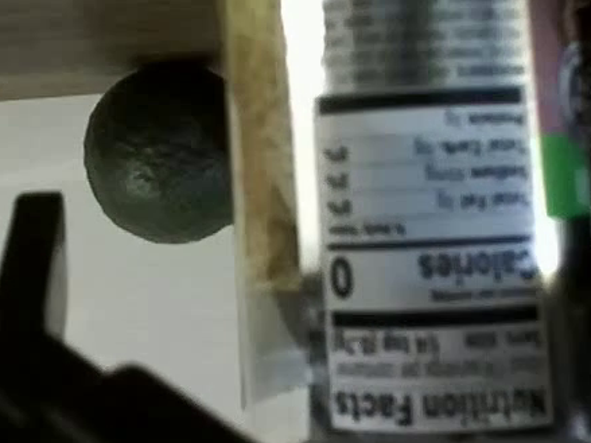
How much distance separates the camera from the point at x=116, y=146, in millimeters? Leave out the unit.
338
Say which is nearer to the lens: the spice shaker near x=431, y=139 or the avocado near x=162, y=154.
spice shaker
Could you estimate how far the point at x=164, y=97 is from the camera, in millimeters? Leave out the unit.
337
